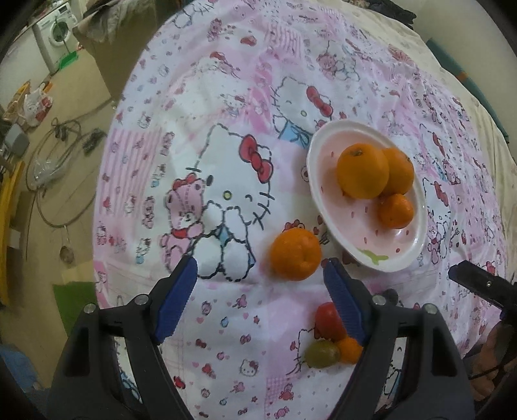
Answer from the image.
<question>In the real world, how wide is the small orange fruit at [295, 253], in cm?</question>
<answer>Roughly 4 cm</answer>
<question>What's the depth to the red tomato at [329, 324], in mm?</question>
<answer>Roughly 146 mm</answer>
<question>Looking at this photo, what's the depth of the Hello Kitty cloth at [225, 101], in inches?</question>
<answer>Roughly 7 in</answer>
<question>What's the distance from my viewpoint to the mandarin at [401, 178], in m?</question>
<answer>Roughly 0.19 m</answer>
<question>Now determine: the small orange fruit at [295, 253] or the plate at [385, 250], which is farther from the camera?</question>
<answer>The plate</answer>
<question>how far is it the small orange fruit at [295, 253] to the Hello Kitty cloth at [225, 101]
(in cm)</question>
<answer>Roughly 16 cm</answer>
